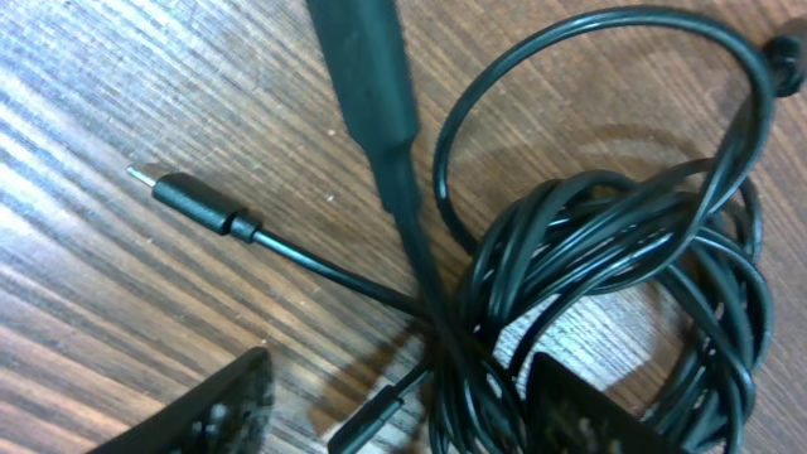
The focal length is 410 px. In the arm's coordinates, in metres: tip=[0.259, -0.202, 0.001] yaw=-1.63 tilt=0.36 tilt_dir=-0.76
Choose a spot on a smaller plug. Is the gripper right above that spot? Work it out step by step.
Smaller plug: at (180, 189)
Going straight down, the gripper lands at: (387, 343)
Offset right in the image ≈ -0.045 m
Offset up in the image ≈ 0.043 m
Image right, in the arm's axes = (cos(yaw), sin(yaw)) = (cos(-1.63), sin(-1.63)) = (-0.059, -0.998)
Image up, in the arm's axes = (-sin(yaw), cos(yaw)) = (0.998, -0.059)
Move = offset right * image right + offset up * image up = -0.045 * (-0.059, -0.998) + 0.043 * (0.998, -0.059) = (0.046, 0.042) m
New position = tip + move = (0.259, -0.202) + (0.046, 0.042) = (0.305, -0.160) m
Length of the move = sqrt(0.046^2 + 0.042^2) = 0.062 m
Lined up (within 0.02 m)? 0.062 >= 0.02, so no
